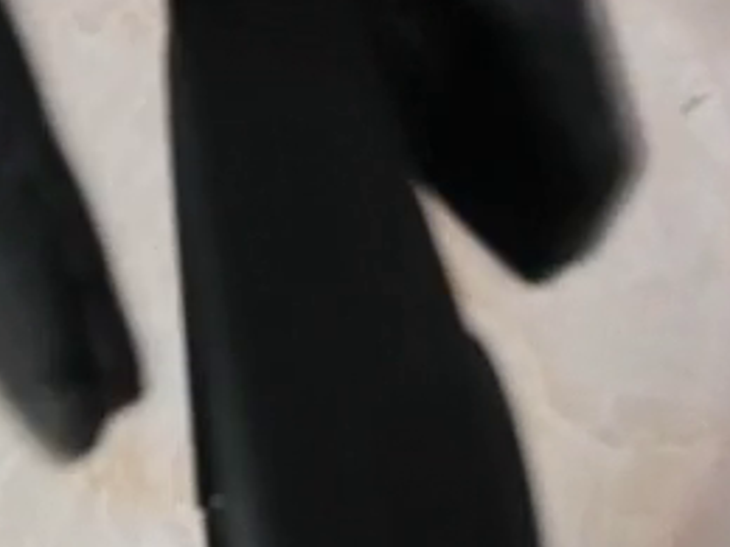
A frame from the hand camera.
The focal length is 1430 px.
<question>Need depth of the surface at [602, 368] from the camera.</question>
<answer>21 centimetres</answer>
<question>Who is nearer to the camera, the surface at [588, 360] or the surface at [557, 262]?</question>
<answer>the surface at [557, 262]</answer>
<question>Kindly provide the distance between the surface at [692, 141] and the surface at [588, 360].</question>
<answer>4 centimetres</answer>
<question>The surface at [630, 472] — depth?</question>
<answer>20 centimetres</answer>
<question>Which of the two, the surface at [37, 37] or the surface at [138, 475], is further from the camera?</question>
<answer>the surface at [37, 37]</answer>
<question>Depth estimate for the surface at [692, 141], please.</question>
<answer>22 centimetres</answer>
<question>If you measured straight from the surface at [630, 472] to the surface at [557, 262] with a ruler, what would you get?</question>
<answer>10 centimetres</answer>
